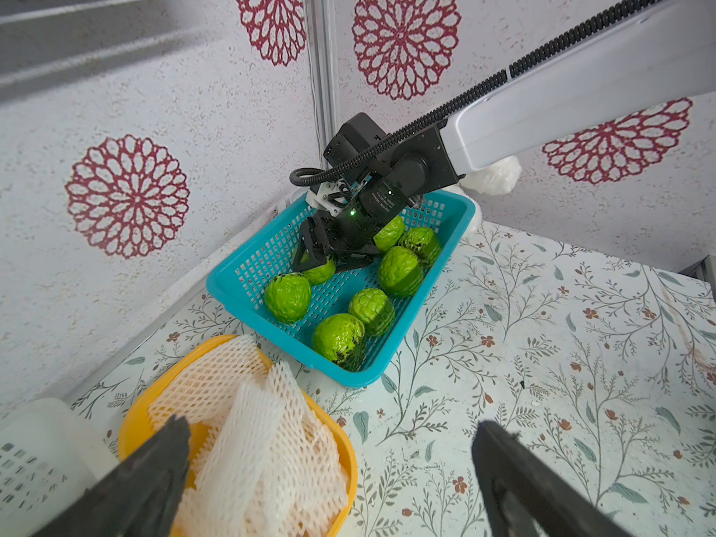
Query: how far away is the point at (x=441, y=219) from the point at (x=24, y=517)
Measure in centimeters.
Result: Approximately 61.9 centimetres.
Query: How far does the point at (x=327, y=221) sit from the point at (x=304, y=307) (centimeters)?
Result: My estimate is 12.3 centimetres.
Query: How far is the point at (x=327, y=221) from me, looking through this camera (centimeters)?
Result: 40.0 centimetres, roughly.
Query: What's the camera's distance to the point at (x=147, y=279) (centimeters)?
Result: The point at (x=147, y=279) sits about 46.0 centimetres away.
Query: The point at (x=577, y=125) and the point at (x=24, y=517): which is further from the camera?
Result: The point at (x=24, y=517), I'd say.
